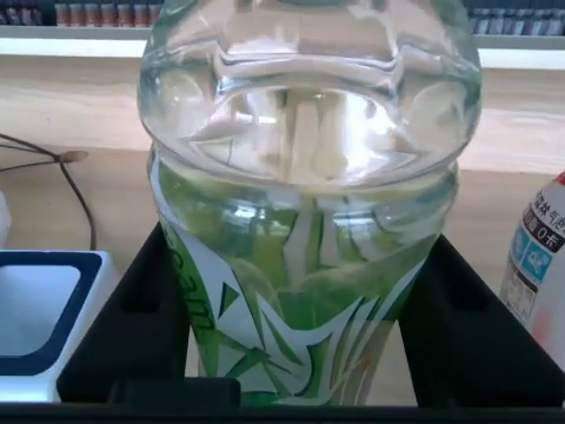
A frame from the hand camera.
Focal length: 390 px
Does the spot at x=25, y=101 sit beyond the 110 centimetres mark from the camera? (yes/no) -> No
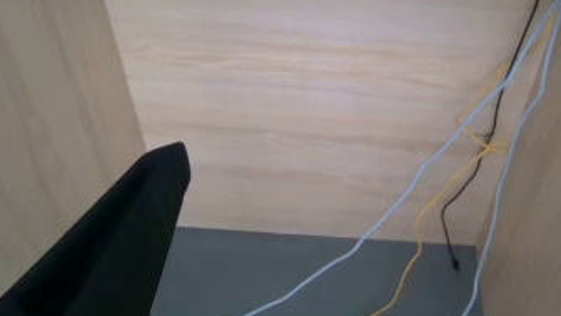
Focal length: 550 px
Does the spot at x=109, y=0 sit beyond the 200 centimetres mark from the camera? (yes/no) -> No
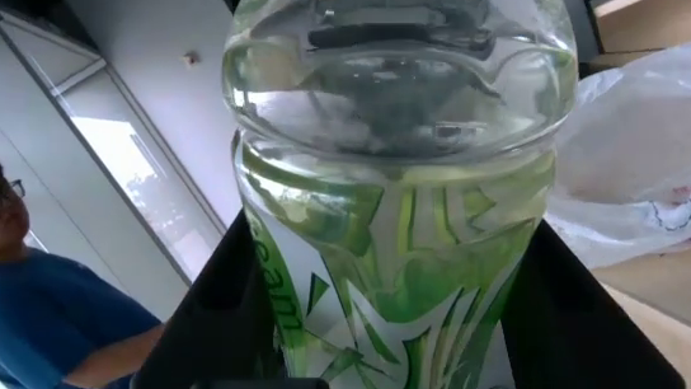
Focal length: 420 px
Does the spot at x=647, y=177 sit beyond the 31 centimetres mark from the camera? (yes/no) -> Yes
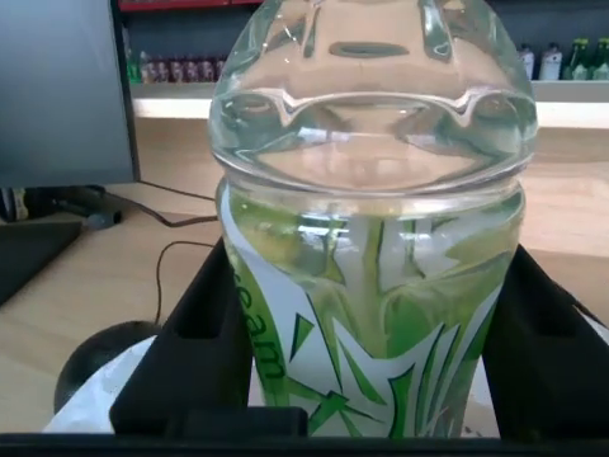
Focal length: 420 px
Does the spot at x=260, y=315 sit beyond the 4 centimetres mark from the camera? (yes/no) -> Yes
